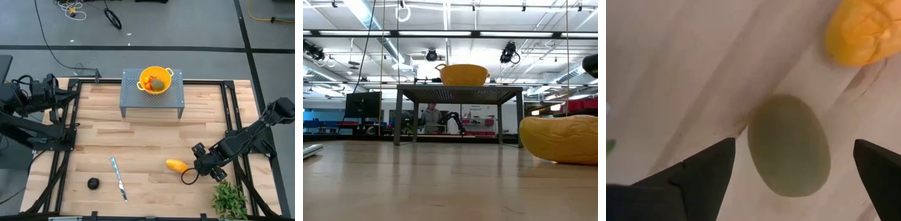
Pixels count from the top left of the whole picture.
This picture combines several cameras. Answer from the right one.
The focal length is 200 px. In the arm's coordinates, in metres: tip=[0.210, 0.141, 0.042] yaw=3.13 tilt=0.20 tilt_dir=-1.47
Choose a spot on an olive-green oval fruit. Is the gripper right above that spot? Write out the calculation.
Olive-green oval fruit: pixel (789, 145)
Going straight down, the gripper lands at: (796, 137)
Error right in the picture ≈ -0.005 m
Error up in the picture ≈ -0.005 m
Picture right, in the arm's axes = (cos(yaw), sin(yaw)) = (cos(3.13), sin(3.13)) = (-1.000, 0.012)
Picture up, in the arm's axes = (-sin(yaw), cos(yaw)) = (-0.012, -1.000)
Move = error right × picture right + error up × picture up = -0.005 × (-1.000, 0.012) + (-0.005) × (-0.012, -1.000) = (0.005, 0.005) m
Goal = tip + move = (0.210, 0.141) + (0.005, 0.005) = (0.215, 0.146) m
Length of the move = √(0.005² + 0.005²) = 0.007 m
Lined up (within 0.02 m)? 0.007 < 0.02, so yes
